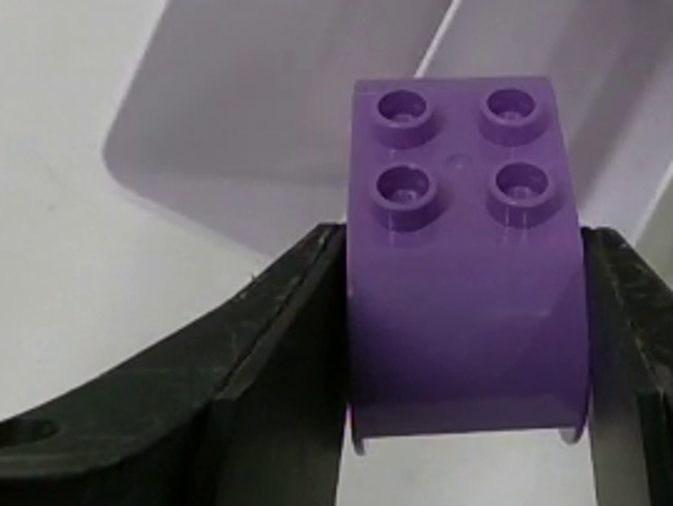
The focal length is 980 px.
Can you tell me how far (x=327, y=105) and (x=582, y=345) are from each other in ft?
0.476

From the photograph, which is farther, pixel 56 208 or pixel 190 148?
pixel 56 208

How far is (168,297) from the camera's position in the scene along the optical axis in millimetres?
375

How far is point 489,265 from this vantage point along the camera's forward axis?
0.425 ft

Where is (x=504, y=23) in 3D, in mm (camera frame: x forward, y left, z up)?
(209, -37, 50)

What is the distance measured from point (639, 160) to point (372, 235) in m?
0.171

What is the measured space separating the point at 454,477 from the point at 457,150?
0.202m

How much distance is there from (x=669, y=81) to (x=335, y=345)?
0.600 ft

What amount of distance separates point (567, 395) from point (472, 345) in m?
0.015

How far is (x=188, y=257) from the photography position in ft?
1.213

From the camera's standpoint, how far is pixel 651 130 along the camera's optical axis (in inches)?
10.94

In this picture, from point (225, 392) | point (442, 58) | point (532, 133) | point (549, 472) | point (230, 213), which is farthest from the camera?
point (549, 472)

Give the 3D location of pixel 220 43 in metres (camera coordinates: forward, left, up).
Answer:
(0.214, 0.025, 0.045)

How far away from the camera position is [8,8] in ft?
1.337

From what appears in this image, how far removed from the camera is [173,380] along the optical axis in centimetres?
9.4

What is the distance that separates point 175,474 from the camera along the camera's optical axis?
0.073 meters

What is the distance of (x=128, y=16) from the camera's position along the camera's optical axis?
0.378m

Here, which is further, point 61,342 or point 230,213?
point 61,342

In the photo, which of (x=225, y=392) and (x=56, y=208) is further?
(x=56, y=208)

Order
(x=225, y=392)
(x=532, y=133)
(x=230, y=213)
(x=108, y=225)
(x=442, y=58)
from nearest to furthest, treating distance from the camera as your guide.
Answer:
(x=225, y=392), (x=532, y=133), (x=442, y=58), (x=230, y=213), (x=108, y=225)

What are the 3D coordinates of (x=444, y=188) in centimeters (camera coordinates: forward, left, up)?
(13.7, -1.5, 0.9)

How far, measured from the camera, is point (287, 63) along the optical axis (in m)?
0.235

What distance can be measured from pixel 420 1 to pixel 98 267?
7.19 inches
